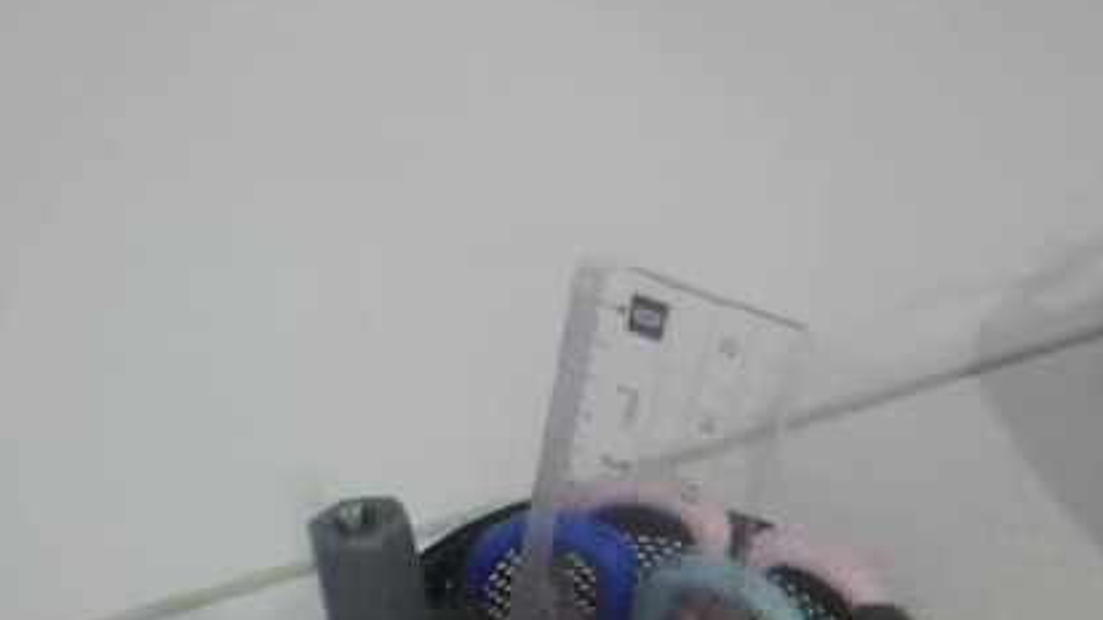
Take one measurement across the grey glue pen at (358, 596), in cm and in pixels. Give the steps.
Real size ≈ 1.2 cm
Edges: (323, 603), (423, 584)
Size in the image = √((423 − 323)² + (603 − 584)²) = 102 px
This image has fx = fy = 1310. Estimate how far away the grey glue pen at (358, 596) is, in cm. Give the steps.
Depth = focal length × real size / size in the image = 1310 × 1.2 / 102 = 15.4 cm
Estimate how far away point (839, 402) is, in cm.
34.8
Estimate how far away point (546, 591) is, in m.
0.17
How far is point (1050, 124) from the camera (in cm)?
44.8
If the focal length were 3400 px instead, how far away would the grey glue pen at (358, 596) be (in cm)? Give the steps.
Depth = focal length × real size / size in the image = 3400 × 1.2 / 102 = 40.0 cm
